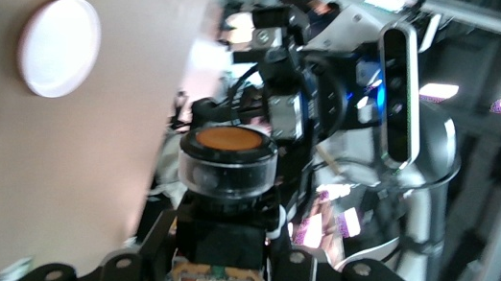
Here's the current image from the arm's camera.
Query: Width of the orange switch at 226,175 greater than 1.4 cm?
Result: Yes
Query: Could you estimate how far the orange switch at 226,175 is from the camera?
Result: 12.0 cm
